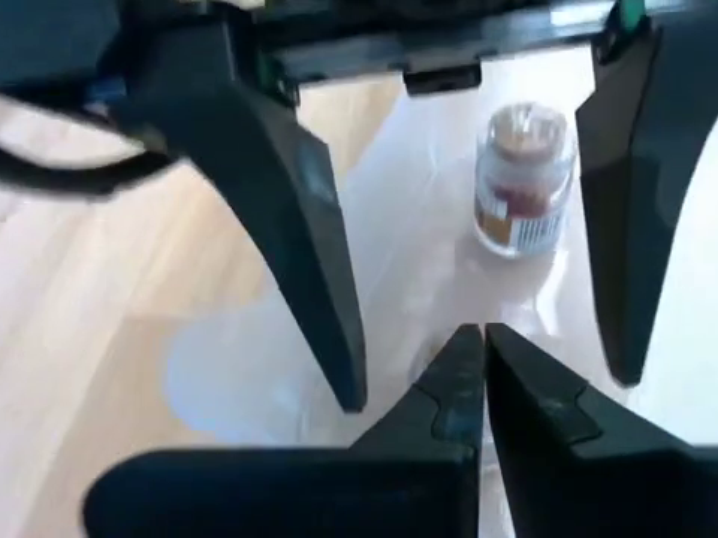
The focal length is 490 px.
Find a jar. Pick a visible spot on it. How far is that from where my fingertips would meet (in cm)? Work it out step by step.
Where the fingertips would meet: pixel (476, 350), depth ≈ 10.9 cm
Jar: pixel (525, 177), depth ≈ 18.4 cm
Ahead = object depth - fingertip depth = 18.4 - 10.9 = 7.5 cm
Right of the fingertips ≈ 2.6 cm
Down from the fingertips ≈ -5.3 cm
Straight-line distance = √(ahead² + right² + down²) = √(7.5² + 2.6² + (-5.3)²) = 9.5 cm
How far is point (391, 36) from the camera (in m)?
0.106
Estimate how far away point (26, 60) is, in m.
0.084
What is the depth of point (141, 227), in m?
0.255
